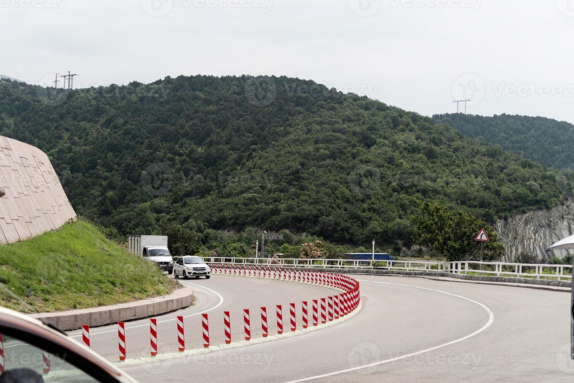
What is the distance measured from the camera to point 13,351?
280cm

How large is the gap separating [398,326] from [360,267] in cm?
3428

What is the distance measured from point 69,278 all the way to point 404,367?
11910mm

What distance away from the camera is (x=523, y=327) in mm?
15336

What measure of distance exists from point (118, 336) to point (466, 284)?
25.7m

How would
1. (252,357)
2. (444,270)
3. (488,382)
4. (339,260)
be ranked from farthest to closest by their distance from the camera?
1. (339,260)
2. (444,270)
3. (252,357)
4. (488,382)

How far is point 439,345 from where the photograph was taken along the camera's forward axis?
12.6 m

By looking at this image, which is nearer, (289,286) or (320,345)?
(320,345)

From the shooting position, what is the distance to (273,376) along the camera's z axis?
945 cm

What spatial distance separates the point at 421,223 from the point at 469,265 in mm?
5784

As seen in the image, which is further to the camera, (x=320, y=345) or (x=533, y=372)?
(x=320, y=345)

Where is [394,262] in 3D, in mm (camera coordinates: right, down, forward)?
(8253, 5437, 47812)

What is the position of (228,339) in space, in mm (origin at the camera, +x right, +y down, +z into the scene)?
(-1206, 3062, 12844)

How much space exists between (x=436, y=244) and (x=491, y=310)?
33.3m

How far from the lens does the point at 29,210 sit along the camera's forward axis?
23.0m

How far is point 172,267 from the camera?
46.2m

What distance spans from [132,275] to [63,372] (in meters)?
20.0

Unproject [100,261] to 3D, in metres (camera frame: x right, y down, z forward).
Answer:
(-6.61, 2.48, 21.94)

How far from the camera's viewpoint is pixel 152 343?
1122 cm

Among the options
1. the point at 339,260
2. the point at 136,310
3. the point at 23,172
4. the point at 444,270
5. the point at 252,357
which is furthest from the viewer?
the point at 339,260

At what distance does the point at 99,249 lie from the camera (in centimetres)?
2472

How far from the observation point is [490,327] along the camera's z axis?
15.5 metres

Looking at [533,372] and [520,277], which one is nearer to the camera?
[533,372]
